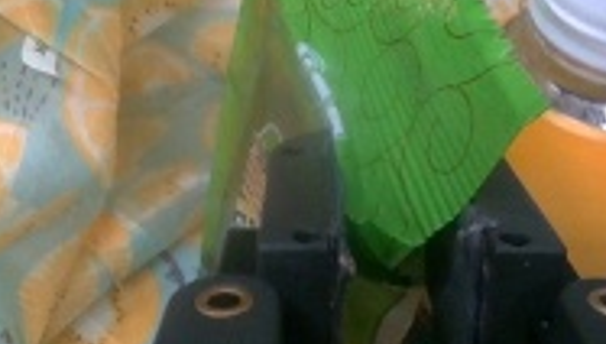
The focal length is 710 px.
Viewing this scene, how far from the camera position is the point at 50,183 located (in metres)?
0.178

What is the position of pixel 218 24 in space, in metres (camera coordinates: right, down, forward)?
(-0.029, -0.052, 0.246)

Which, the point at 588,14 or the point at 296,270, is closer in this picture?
the point at 296,270

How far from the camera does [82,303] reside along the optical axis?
0.718 ft

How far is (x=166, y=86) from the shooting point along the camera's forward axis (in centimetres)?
24.7

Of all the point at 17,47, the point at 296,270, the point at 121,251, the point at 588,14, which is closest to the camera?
the point at 296,270

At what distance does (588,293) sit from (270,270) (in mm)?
32

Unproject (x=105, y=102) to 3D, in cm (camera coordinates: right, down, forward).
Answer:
(-5.3, -1.9, 19.0)

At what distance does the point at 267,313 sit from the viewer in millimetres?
67

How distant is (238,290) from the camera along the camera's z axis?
0.071 meters

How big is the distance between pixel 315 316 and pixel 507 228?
0.022 meters

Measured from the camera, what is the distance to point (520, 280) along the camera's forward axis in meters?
0.072

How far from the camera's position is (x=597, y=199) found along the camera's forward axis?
0.396 feet

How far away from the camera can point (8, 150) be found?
17.1 centimetres

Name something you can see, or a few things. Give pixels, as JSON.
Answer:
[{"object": "green packet", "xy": [387, 79]}]

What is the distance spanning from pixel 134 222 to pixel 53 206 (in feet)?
0.156
